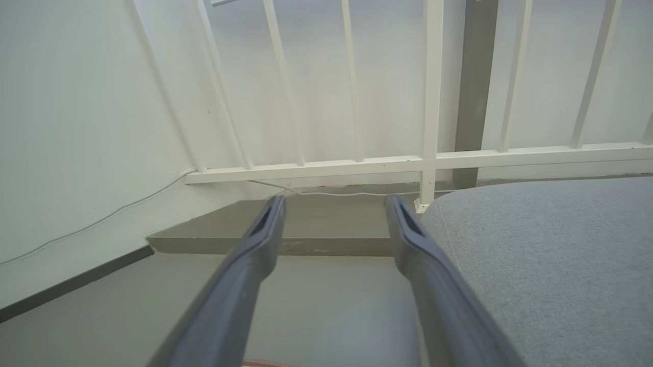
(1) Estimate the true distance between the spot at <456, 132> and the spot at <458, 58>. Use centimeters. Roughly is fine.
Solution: 25 centimeters.
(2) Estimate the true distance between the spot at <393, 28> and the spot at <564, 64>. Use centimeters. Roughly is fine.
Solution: 51 centimeters.
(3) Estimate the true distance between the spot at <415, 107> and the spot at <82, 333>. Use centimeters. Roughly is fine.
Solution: 126 centimeters.
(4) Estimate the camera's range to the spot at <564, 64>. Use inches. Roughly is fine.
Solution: 26 inches.
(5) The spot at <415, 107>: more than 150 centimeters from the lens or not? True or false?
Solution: False.
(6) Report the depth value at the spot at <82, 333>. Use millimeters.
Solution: 662 millimeters.
